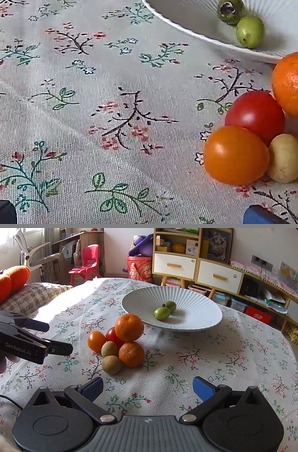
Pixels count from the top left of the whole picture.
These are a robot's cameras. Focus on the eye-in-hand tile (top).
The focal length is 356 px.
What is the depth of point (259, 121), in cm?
19.5
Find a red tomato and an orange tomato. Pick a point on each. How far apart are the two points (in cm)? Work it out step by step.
Red tomato: at (255, 114), depth ≈ 19.6 cm
Orange tomato: at (235, 155), depth ≈ 17.9 cm
Difference across the image ≈ 2.8 cm
Depth difference = 19.6 − 17.9 = 1.7 cm
Total distance = √(difference across the image² + depth difference²) = √(2.8² + 1.7²) = 3.3 cm
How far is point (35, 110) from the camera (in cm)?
22.8
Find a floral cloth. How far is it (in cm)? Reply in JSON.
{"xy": [46, 103], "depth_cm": 23.2}
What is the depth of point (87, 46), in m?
0.29
